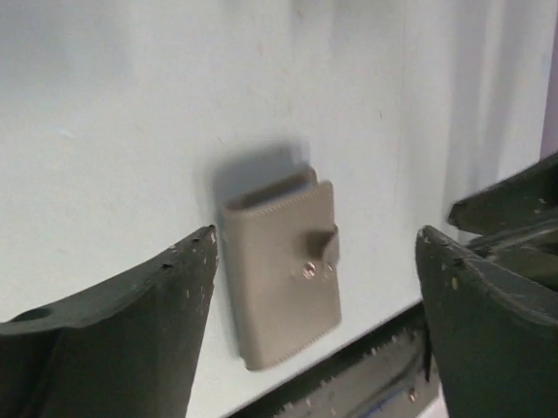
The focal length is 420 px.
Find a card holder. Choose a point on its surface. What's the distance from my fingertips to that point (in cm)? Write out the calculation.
Where the fingertips would meet: pixel (315, 239), depth ≈ 14.9 cm
Card holder: pixel (281, 237), depth ≈ 23.8 cm
Ahead = object depth − fingertip depth = 23.8 − 14.9 = 8.9 cm
Right of the fingertips ≈ -2.0 cm
Down from the fingertips ≈ 1.1 cm
Distance = √(ahead² + right² + down²) = √(8.9² + (-2.0)² + 1.1²) = 9.2 cm
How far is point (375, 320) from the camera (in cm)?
36.4
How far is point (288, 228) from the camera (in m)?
0.24
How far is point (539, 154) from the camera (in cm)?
65.9
